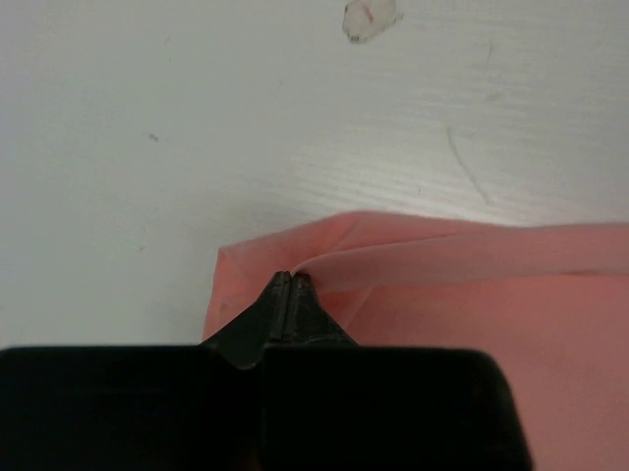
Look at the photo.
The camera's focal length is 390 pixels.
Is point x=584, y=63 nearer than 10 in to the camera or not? Yes.
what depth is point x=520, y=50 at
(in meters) About 0.168 m.
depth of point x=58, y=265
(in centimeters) About 20.6 cm.
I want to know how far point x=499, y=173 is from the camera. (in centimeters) About 16.8 cm.
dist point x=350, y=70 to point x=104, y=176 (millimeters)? About 137 mm.
